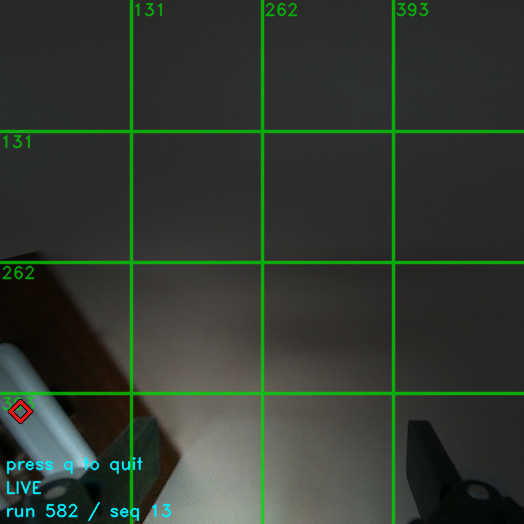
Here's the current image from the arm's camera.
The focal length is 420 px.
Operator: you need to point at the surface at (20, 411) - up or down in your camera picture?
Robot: down
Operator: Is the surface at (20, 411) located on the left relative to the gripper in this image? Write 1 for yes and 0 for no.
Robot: 1
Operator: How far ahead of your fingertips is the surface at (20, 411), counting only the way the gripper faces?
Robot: 24.2 cm
